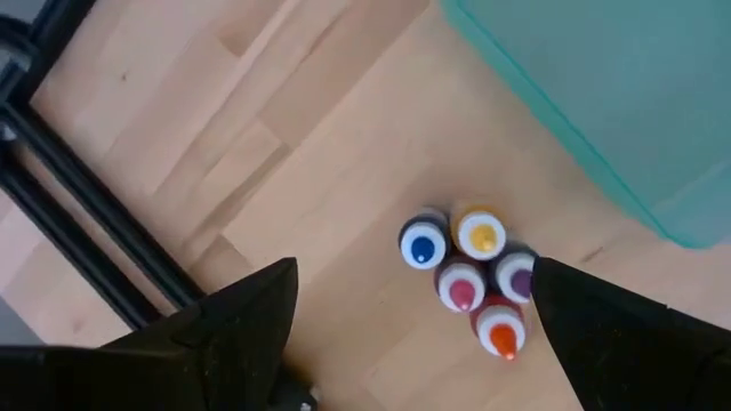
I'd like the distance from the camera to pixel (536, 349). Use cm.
It's about 32 cm away.
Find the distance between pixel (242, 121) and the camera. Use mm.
Roughly 333 mm from the viewpoint.
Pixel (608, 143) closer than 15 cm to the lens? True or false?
false
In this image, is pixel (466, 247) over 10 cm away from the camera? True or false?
true
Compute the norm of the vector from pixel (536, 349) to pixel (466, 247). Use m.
Somewhere around 0.16 m.
